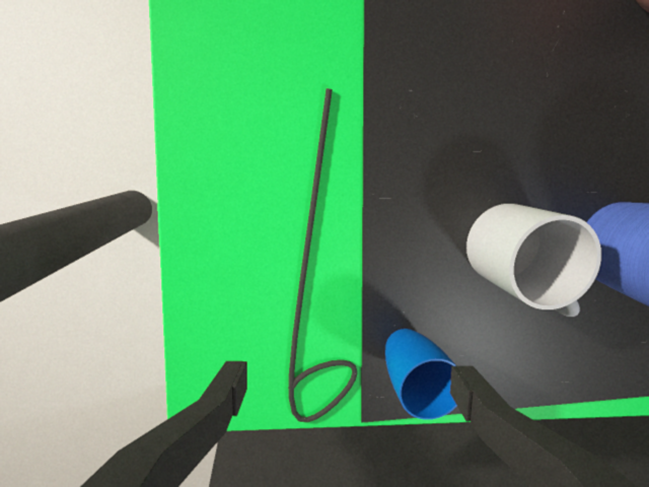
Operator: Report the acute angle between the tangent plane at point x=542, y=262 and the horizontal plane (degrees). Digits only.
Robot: 89
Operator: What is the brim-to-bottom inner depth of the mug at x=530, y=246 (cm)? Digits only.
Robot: 7
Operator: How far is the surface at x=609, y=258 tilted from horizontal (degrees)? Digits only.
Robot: 86
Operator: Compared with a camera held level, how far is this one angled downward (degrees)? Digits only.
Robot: 75
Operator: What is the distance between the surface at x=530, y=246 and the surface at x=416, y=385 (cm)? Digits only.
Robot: 17
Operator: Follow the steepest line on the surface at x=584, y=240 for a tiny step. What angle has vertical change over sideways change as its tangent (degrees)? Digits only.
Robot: 90
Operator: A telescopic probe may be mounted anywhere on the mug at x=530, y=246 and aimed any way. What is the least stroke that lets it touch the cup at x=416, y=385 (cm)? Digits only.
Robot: 7
